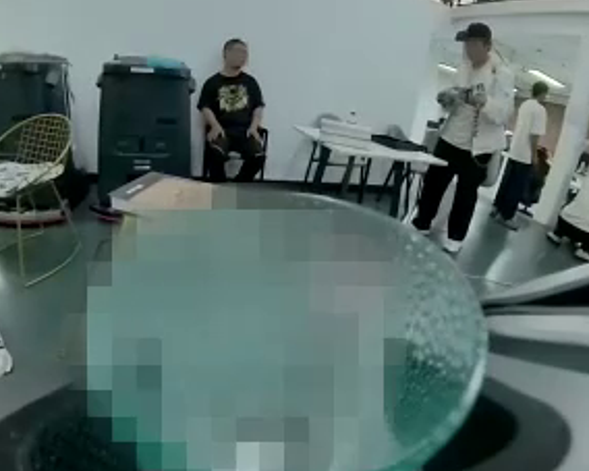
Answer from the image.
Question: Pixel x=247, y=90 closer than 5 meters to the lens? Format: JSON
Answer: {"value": true}

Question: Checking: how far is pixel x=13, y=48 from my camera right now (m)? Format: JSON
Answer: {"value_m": 1.53}

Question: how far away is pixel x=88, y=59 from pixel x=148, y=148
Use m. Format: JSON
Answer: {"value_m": 0.98}

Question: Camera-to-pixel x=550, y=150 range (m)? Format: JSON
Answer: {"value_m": 3.78}

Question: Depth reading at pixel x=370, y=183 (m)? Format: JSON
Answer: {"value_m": 3.03}

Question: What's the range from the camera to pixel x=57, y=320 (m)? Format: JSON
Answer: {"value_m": 1.09}

